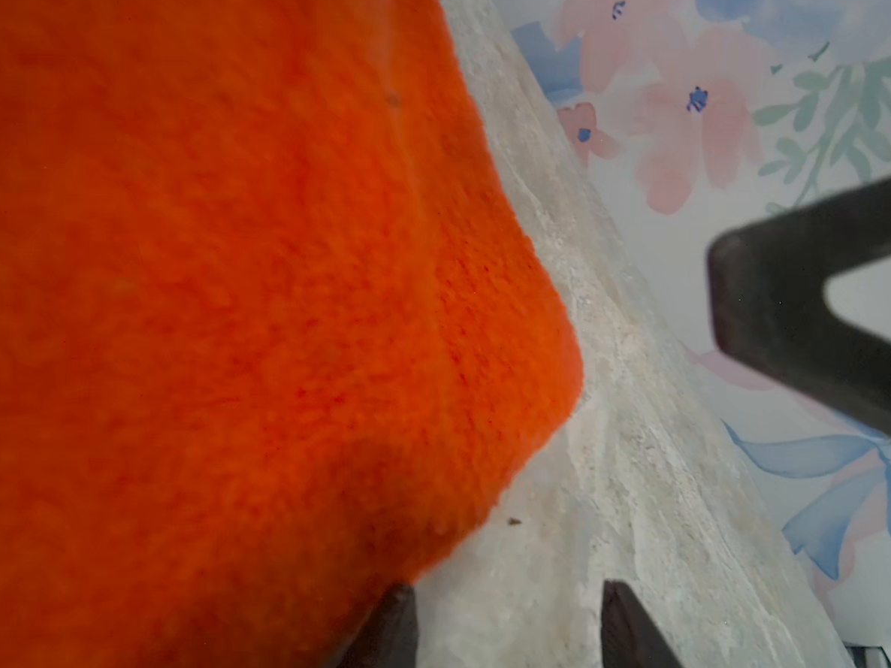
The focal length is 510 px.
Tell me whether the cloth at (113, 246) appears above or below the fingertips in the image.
above

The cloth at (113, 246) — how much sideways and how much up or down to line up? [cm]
left 5.2, up 6.6

